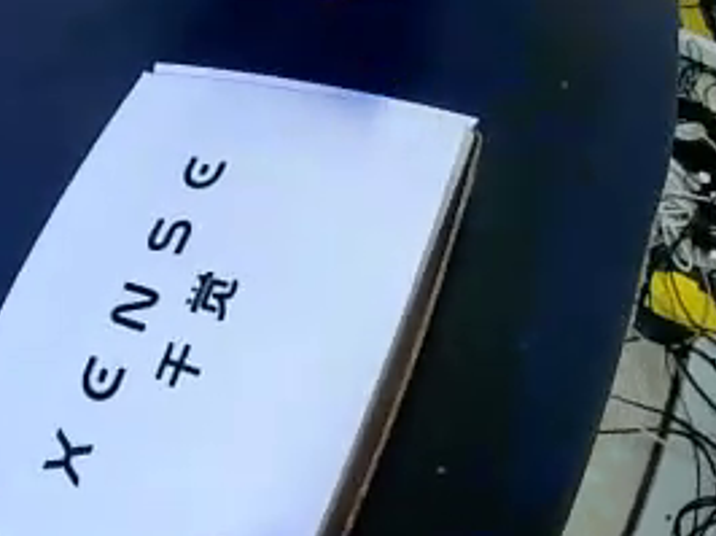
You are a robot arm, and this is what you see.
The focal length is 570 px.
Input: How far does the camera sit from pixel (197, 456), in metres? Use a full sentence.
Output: The depth of pixel (197, 456) is 0.148 m.
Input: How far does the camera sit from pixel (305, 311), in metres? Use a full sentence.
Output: The depth of pixel (305, 311) is 0.166 m.
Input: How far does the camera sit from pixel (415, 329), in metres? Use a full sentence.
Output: The depth of pixel (415, 329) is 0.179 m.
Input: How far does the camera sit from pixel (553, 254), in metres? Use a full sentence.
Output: The depth of pixel (553, 254) is 0.215 m.
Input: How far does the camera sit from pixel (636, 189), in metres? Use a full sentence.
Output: The depth of pixel (636, 189) is 0.227 m.
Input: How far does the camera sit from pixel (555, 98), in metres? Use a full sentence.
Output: The depth of pixel (555, 98) is 0.250 m.
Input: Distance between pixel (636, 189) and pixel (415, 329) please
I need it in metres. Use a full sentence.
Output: In the real scene, pixel (636, 189) and pixel (415, 329) are separated by 0.127 m, point to point.
